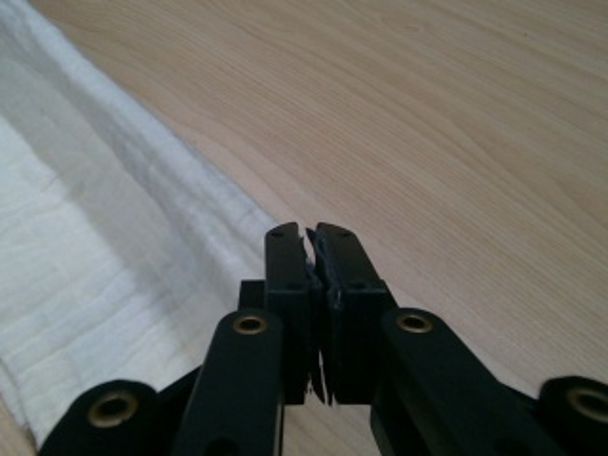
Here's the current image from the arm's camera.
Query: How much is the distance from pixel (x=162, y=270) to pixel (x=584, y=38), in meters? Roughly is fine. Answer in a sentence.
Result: A straight line from pixel (x=162, y=270) to pixel (x=584, y=38) would be 0.32 m long.
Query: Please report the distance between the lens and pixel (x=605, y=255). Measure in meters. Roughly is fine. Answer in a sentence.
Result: From the viewpoint of this photo, pixel (x=605, y=255) is 0.20 m away.
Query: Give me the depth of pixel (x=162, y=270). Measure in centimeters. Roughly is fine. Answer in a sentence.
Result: Measured from the camera, pixel (x=162, y=270) is 17 cm away.
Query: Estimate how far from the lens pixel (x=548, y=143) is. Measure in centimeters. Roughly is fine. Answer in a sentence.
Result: Looking through the camera, pixel (x=548, y=143) is about 24 cm away.
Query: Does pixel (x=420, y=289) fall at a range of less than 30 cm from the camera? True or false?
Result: true
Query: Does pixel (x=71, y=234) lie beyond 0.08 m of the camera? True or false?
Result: true
